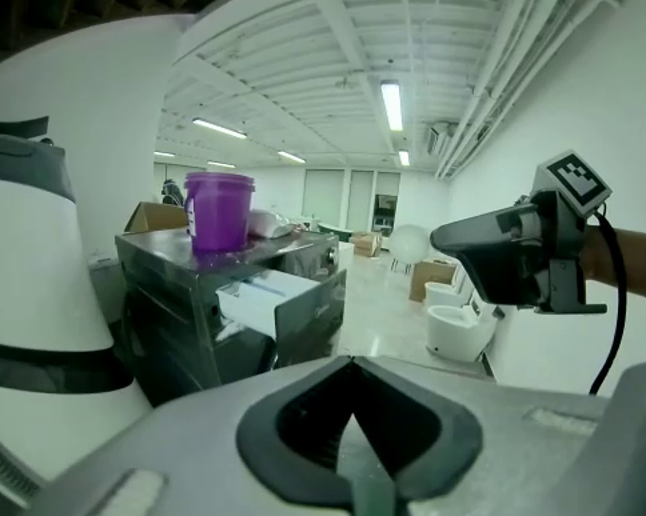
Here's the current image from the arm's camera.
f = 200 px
Of the spot at pixel 346,155 and the point near 174,314, is the latter farther from the camera? (yes/no)
Answer:
no
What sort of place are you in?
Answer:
You are in a large white indoor room with a pale, shiny floor and ceiling lights.
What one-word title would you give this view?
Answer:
Workspace
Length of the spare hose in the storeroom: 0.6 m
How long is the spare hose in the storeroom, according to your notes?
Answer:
0.6 m
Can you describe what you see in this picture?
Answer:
A purple bucket sits on a dark, shiny cabinet-like unit with an open front, in a white room with toilets and cardboard boxes further back, while an arm at the right reaches in by a black device with a square black-and-white marker.
